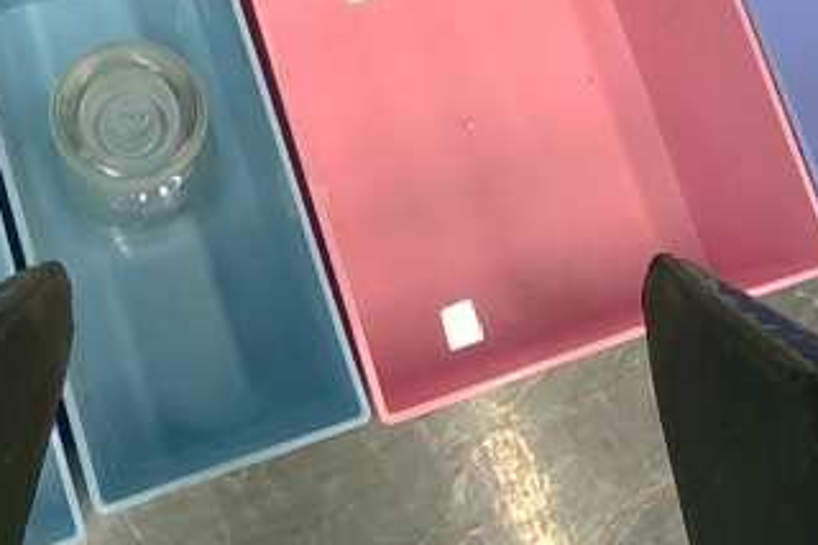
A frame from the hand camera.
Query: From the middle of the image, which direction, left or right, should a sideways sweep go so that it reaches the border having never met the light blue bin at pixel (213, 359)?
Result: right
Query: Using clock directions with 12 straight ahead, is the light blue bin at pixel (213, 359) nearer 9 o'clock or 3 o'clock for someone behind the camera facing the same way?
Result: 9 o'clock
